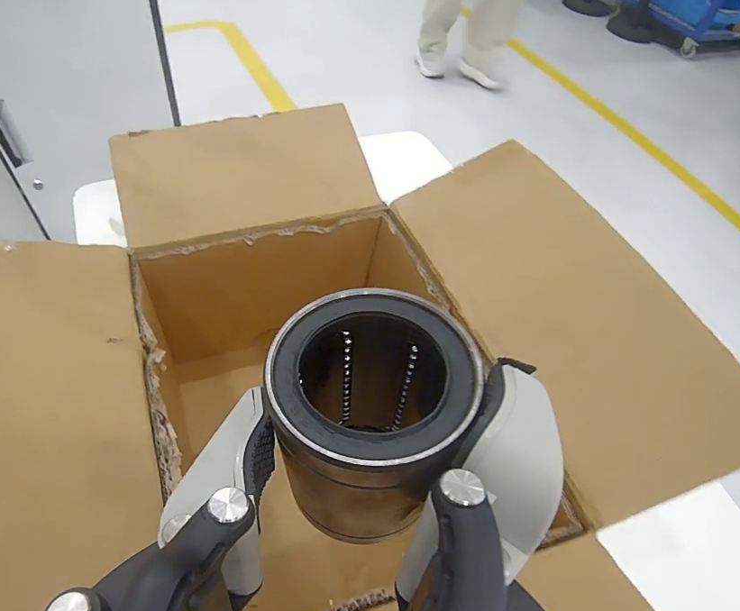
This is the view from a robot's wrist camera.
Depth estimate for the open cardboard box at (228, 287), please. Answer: 1.4 ft
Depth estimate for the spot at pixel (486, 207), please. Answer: 1.3 ft
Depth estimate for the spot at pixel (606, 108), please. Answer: 8.1 ft
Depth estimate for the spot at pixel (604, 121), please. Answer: 7.8 ft
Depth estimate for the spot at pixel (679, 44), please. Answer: 10.5 ft
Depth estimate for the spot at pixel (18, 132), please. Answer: 2.6 ft
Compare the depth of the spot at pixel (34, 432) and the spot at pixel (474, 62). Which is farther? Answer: the spot at pixel (474, 62)
